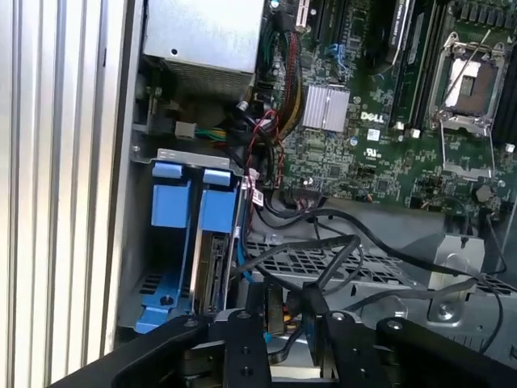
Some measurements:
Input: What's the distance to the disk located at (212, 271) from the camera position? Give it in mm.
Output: About 214 mm
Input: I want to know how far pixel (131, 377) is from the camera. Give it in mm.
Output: About 85 mm
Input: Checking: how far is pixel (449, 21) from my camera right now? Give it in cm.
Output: About 34.1 cm
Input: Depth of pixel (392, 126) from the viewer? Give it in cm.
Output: About 34.9 cm
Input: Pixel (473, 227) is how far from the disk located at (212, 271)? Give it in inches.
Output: About 13.3 in
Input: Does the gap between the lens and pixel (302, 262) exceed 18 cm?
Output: Yes
